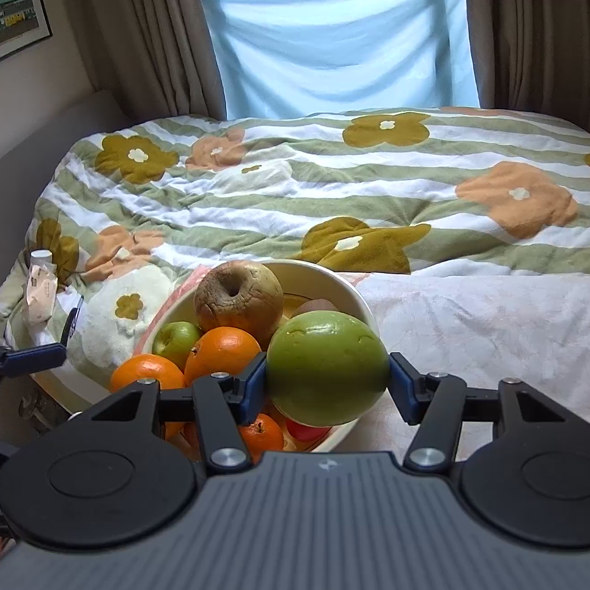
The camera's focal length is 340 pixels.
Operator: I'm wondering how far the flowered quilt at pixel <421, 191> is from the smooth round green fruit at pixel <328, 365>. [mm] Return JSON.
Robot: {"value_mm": 682}
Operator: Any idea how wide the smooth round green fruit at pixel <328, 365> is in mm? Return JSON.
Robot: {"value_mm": 46}
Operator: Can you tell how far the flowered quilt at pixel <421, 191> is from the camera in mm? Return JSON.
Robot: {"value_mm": 723}
